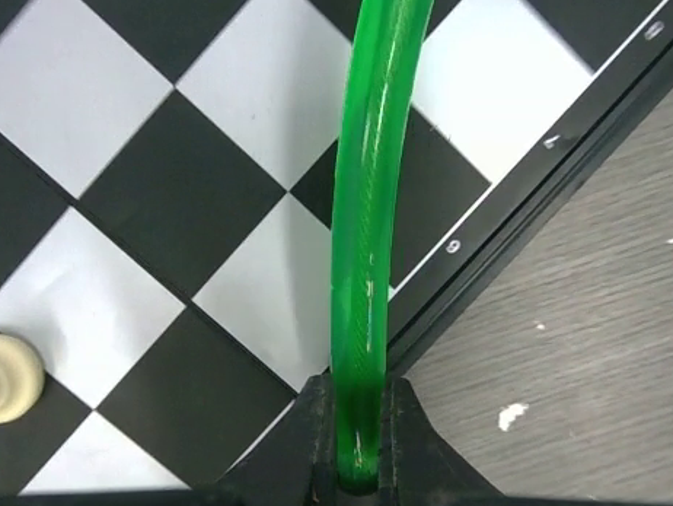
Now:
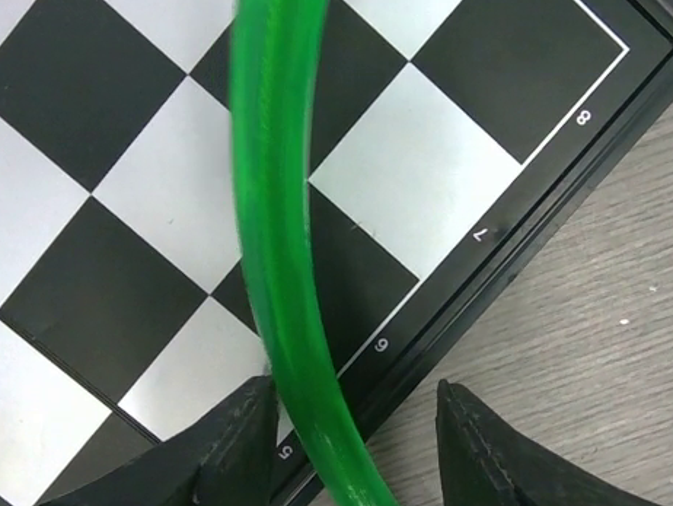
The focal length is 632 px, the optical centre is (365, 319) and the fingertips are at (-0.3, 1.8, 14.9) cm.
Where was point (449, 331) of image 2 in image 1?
[516, 238]
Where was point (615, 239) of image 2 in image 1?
[668, 160]
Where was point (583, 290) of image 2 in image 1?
[635, 209]
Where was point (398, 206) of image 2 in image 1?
[475, 109]
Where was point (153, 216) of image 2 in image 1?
[236, 111]
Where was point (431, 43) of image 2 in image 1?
out of view
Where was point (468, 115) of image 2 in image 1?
[546, 20]
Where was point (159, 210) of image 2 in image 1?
[242, 105]
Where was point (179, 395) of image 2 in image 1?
[252, 292]
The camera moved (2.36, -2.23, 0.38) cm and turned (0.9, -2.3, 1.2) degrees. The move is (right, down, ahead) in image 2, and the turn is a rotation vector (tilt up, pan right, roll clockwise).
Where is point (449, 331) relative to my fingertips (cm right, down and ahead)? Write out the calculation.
In image 1: (516, 238)
Lens distortion: small
Corrected for the turn = (516, 238) rotated by (-0.9, 2.3, -1.2) degrees = (541, 244)
Disparity in x = 541 - 449 = 92 px
Pixels from centre = 541 - 365 = 176 px
Depth = (focal length * move right - pixels from centre * move ahead) / disparity = (632 * 2.36 - 176 * 0.38) / 92 = (1491.52 - 66.88) / 92 = 1424.64 / 92 = 15.5 cm
Right of the camera = (x - centre x) * depth / focal length = (449 - 365) * 15.5 / 632 = 2.1 cm
Down from the camera = (y - centre y) * depth / focal length = (331 - 319) * 15.5 / 632 = 0.3 cm
From the fingertips = (right, down, depth) - fingertips = (2.1, 0.3, 15.5) - (-0.3, 1.8, 14.9) = (2.4, -1.5, 0.6) cm
If I closed now, would that point be between the fingertips? maybe
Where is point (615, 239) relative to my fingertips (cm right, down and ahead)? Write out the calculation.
In image 1: (668, 160)
Lens distortion: small
Corrected for the turn = (668, 160) rotated by (-0.9, 2.3, -1.2) degrees = (695, 161)
Disparity in x = 695 - 615 = 80 px
Pixels from centre = 695 - 365 = 330 px
Depth = (focal length * move right - pixels from centre * move ahead) / disparity = (632 * 2.36 - 330 * 0.38) / 80 = (1491.52 - 125.4) / 80 = 1366.12 / 80 = 17.1 cm
Right of the camera = (x - centre x) * depth / focal length = (615 - 365) * 17.1 / 632 = 6.8 cm
Down from the camera = (y - centre y) * depth / focal length = (239 - 319) * 17.1 / 632 = -2.2 cm
From the fingertips = (right, down, depth) - fingertips = (6.8, -2.2, 17.1) - (-0.3, 1.8, 14.9) = (7.1, -4.0, 2.2) cm
If I closed now, would that point be between the fingertips? no
